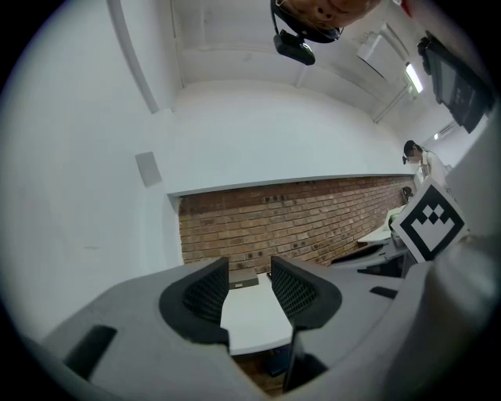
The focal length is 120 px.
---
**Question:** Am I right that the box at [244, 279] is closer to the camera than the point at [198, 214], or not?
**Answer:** yes

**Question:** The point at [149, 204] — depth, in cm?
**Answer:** 65.0 centimeters

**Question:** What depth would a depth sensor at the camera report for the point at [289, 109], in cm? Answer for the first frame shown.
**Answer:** 115.6 centimeters

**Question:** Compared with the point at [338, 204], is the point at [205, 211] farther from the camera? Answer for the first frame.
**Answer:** no

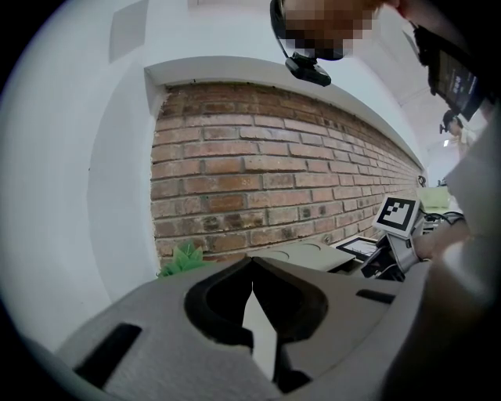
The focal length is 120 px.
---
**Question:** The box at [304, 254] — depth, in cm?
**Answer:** 28.4 centimeters

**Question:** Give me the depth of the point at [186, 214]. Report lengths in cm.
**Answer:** 31.8 centimeters

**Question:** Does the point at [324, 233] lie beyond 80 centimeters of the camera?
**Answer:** no

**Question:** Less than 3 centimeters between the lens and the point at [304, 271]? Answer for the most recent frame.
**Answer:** no

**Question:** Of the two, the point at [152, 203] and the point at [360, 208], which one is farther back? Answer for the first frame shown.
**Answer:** the point at [360, 208]

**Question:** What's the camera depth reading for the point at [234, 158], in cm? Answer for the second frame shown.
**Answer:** 35.9 centimeters

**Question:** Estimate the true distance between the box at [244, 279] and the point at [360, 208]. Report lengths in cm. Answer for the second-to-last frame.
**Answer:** 142.9 centimeters

